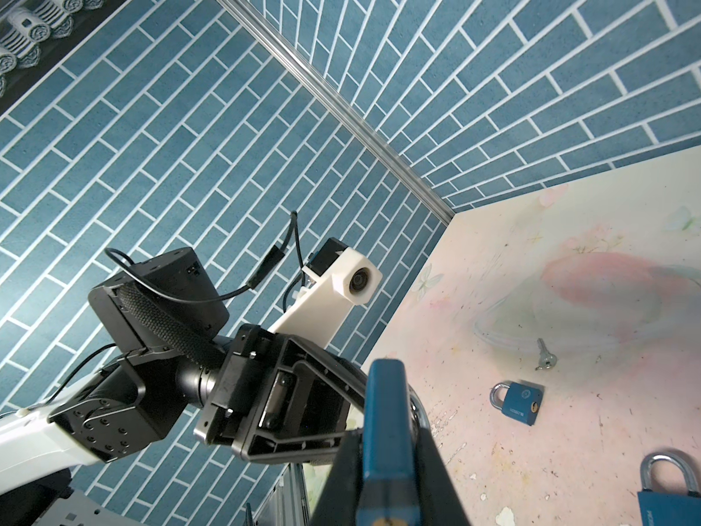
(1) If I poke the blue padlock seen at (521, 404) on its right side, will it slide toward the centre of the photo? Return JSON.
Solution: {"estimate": "yes"}
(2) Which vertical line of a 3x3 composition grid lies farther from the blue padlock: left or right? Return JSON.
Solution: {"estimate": "left"}
